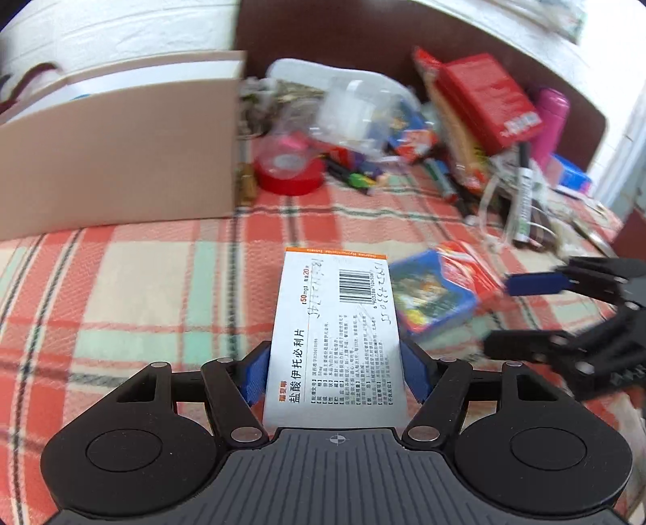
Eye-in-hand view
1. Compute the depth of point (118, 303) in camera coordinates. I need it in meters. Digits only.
0.168
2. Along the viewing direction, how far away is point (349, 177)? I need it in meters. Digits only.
0.311
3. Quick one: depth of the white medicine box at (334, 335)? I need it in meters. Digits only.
0.143
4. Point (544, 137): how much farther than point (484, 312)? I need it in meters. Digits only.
0.202
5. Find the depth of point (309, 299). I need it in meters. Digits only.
0.157
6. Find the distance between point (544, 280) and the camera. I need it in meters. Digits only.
0.197
